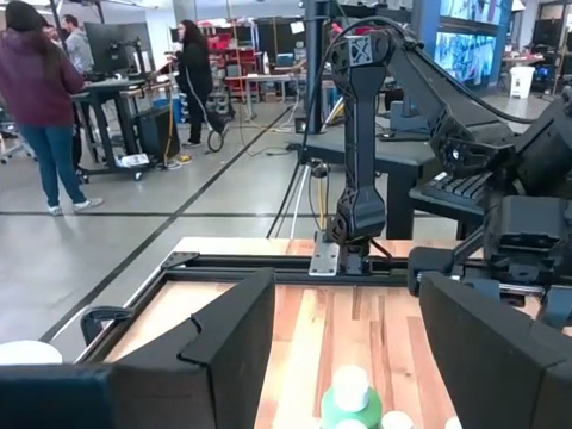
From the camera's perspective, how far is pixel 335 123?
1278 mm

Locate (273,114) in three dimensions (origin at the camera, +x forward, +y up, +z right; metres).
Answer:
(6.121, 1.564, -0.186)

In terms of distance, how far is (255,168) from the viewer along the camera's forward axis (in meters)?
4.234

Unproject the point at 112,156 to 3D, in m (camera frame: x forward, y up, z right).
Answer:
(4.142, 0.600, -1.795)

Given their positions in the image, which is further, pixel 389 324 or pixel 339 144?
pixel 339 144

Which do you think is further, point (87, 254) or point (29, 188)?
point (29, 188)

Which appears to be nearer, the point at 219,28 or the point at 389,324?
the point at 389,324

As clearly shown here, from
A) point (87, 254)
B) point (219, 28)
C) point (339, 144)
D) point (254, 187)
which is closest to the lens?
point (339, 144)

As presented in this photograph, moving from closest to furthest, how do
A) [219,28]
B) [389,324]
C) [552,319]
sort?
[552,319] < [389,324] < [219,28]

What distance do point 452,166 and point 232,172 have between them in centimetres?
384.4

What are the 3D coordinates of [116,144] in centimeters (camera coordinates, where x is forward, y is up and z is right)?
(435.1, 76.1, -184.7)

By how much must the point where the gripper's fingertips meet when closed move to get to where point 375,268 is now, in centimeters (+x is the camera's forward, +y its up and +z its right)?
(61.4, -8.3, 15.4)

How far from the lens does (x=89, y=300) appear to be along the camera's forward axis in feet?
7.304

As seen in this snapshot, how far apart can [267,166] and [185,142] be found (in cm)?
155.1

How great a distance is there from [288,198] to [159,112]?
6.663ft

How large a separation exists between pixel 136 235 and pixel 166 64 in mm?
2693

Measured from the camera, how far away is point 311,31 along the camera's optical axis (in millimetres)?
1077

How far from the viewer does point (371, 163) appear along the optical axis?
0.613 meters

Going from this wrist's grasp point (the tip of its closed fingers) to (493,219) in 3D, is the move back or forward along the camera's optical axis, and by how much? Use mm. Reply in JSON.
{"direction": "forward", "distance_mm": 223}

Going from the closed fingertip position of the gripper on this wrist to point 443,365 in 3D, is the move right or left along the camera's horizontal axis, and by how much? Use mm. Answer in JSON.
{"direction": "right", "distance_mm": 20}

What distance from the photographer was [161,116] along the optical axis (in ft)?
14.776

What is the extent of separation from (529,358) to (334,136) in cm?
116.9

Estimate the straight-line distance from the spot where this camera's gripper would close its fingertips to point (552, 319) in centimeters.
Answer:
26.9

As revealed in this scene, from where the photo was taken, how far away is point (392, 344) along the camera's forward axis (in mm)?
556

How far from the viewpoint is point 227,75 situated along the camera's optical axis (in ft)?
18.282

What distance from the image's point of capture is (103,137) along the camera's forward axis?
4020 millimetres

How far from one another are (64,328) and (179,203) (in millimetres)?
1623
